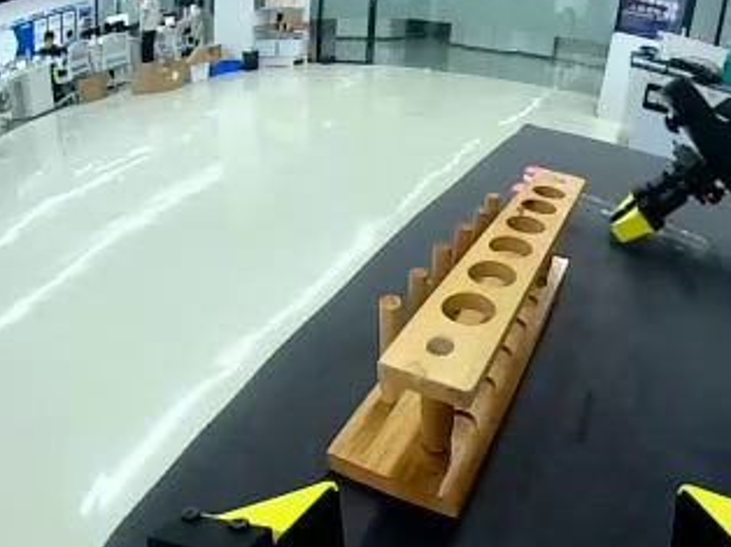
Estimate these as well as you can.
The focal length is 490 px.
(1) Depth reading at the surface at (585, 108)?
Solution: Roughly 4.19 m.
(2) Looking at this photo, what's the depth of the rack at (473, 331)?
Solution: Around 0.19 m.
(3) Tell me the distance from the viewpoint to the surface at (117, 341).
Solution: That's 1.73 m.
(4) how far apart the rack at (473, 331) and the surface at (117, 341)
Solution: Looks like 1.86 m.
